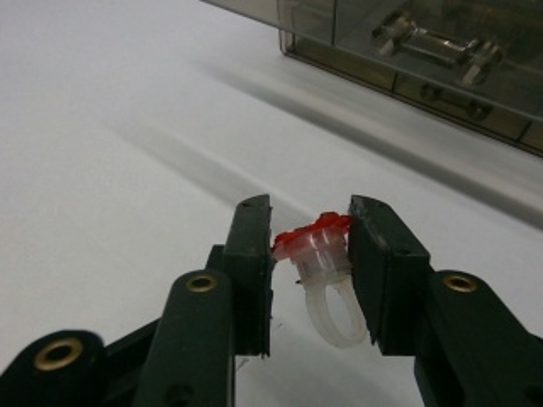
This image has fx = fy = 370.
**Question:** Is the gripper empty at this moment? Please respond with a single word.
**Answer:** No

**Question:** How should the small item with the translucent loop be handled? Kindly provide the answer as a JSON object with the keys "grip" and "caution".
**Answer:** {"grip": "Hold it gently but securely between both jaws.", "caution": "Avoid squeezing hard, as the loop may deform or the item may slip out."}

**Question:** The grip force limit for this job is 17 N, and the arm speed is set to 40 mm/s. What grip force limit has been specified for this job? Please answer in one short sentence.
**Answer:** The specified grip force limit is 17 N.

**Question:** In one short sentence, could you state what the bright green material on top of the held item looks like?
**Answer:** The material on top of the held item is red rather than green, and it looks uneven.

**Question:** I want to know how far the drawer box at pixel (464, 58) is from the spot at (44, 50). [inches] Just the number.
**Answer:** 11.1

